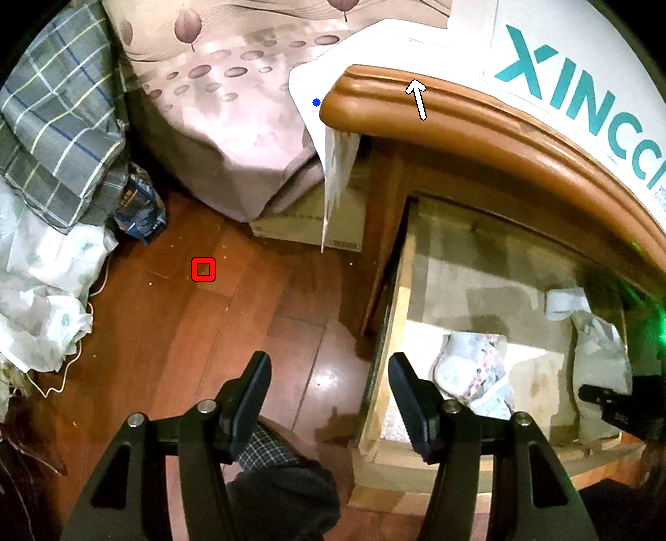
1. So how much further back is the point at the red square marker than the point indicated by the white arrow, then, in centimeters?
About 51.8 cm.
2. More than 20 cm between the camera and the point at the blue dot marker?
Yes.
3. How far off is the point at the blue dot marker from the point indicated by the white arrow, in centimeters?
About 30.3 cm.
